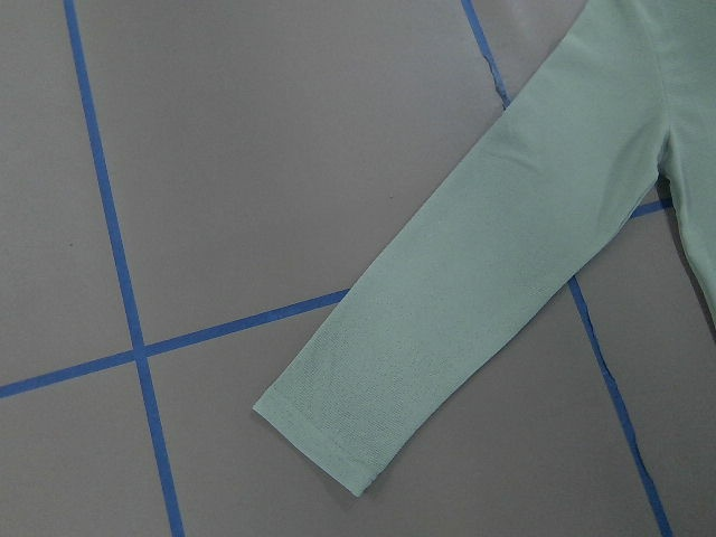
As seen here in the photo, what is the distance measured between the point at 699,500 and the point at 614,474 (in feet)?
0.263

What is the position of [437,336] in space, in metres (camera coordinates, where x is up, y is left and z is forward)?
(-0.059, -0.073, 0.477)

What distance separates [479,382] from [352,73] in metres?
0.328

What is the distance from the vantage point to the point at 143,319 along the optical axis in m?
0.465

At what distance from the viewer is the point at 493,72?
21.25 inches

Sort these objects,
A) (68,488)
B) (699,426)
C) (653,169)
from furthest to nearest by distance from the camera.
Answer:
1. (653,169)
2. (699,426)
3. (68,488)

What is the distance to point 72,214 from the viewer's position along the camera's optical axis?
18.92 inches

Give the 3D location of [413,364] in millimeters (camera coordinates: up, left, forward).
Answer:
(-84, -49, 470)

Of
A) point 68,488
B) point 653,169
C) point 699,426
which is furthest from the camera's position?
point 653,169

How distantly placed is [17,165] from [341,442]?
15.59 inches

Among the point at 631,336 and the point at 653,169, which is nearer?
the point at 631,336

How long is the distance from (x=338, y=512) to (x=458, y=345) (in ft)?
0.584

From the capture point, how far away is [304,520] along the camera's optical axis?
1.435 ft

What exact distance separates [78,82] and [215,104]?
0.443 ft

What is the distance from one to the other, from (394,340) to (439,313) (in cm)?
4.9

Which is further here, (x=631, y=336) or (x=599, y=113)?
(x=599, y=113)

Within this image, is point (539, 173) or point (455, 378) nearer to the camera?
point (455, 378)

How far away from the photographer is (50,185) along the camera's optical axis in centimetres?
48.5

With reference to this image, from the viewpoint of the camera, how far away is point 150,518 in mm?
431

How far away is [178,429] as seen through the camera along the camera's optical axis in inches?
17.60

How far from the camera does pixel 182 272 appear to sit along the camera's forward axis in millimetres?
476

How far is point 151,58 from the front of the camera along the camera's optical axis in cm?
51.9

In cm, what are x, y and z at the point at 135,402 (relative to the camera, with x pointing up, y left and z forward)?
(-11.3, 19.2, 45.0)
